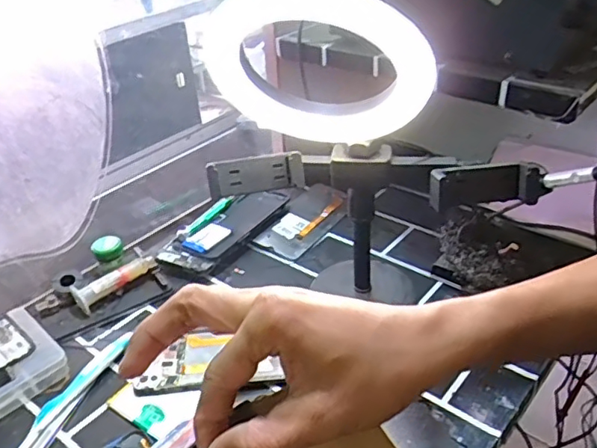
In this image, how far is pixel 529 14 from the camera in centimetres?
47.7

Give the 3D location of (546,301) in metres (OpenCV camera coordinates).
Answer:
(0.120, 0.037, 0.275)

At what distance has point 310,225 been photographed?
68.4cm

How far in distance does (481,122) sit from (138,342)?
504 mm

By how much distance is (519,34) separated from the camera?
0.526 m

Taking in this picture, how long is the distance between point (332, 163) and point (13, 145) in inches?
11.75

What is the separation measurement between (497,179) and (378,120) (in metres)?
0.101

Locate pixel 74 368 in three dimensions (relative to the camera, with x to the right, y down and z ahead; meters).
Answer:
(-0.208, 0.134, 0.528)

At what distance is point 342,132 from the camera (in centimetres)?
43.9

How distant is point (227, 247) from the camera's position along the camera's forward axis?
653 millimetres

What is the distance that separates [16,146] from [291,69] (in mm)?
314

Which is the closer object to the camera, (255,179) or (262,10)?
(262,10)

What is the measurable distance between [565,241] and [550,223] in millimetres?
26

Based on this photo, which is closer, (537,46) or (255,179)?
(255,179)

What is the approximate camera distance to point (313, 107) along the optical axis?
1.456 ft

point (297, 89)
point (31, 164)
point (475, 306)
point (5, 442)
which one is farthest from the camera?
point (297, 89)

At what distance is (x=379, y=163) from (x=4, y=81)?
344 millimetres

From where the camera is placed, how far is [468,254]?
56.5cm

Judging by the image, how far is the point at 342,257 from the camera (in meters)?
0.638

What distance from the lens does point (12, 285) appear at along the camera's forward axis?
0.653 m

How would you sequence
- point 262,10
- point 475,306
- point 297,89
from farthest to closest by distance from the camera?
point 297,89, point 262,10, point 475,306

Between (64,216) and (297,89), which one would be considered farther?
(297,89)

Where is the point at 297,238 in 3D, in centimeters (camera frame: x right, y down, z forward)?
(-0.2, 1.7, 66.3)
